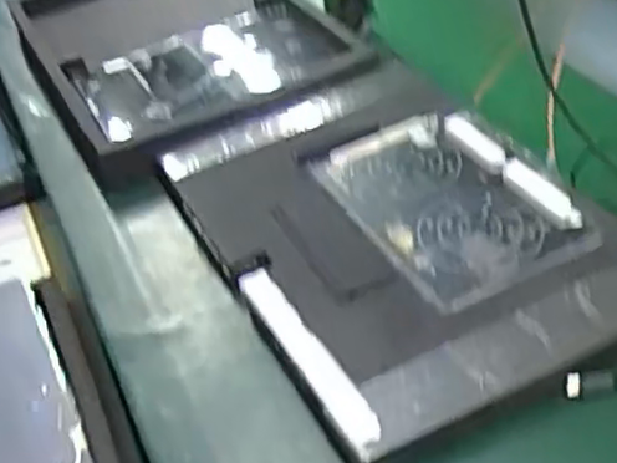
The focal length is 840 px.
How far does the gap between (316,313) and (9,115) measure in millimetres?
621

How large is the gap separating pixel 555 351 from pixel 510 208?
0.133 m

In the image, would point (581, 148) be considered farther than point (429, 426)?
Yes

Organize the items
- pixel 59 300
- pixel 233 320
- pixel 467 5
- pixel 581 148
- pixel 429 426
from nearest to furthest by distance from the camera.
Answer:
pixel 429 426, pixel 233 320, pixel 581 148, pixel 59 300, pixel 467 5

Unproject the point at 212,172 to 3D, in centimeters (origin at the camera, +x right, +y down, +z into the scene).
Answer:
(-8.1, -5.0, 70.8)

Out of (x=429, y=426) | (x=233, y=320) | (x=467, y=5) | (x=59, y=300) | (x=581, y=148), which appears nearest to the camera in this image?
(x=429, y=426)

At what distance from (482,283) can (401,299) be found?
55 mm

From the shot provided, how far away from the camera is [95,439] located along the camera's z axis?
0.653 m

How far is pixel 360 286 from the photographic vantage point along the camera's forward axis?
0.581 meters

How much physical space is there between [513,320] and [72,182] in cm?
43.0

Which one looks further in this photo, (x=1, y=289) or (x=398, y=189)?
(x=1, y=289)

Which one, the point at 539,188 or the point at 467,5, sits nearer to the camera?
the point at 539,188

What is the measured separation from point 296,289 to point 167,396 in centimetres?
11.5

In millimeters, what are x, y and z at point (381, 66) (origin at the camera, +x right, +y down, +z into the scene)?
(70, -159, 814)

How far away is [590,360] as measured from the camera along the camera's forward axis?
52.7 centimetres

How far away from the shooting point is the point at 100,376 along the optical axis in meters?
0.701

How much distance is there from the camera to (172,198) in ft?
2.301

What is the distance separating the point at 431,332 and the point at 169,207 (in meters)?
0.264

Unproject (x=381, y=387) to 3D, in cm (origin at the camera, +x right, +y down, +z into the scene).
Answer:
(4.4, 9.4, 50.6)

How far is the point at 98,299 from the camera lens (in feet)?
2.143

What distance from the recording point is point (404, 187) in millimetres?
652

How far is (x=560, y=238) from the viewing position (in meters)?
0.594

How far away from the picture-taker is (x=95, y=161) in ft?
2.423
